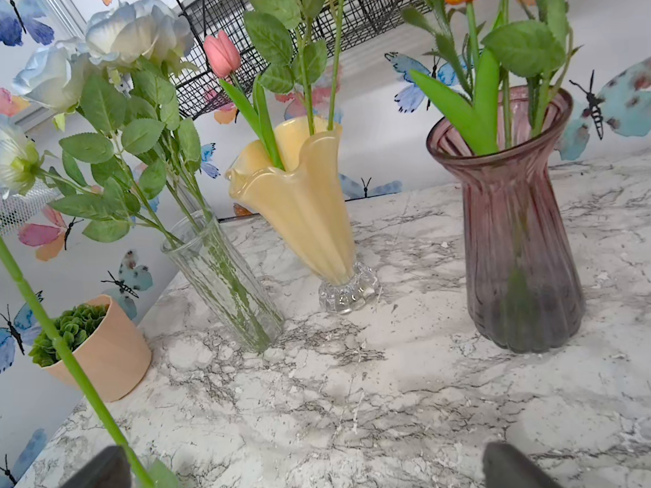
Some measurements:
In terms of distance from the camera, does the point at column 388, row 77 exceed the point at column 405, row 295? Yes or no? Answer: yes
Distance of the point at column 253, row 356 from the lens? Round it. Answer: about 21 in
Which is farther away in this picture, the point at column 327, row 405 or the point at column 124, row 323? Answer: the point at column 124, row 323
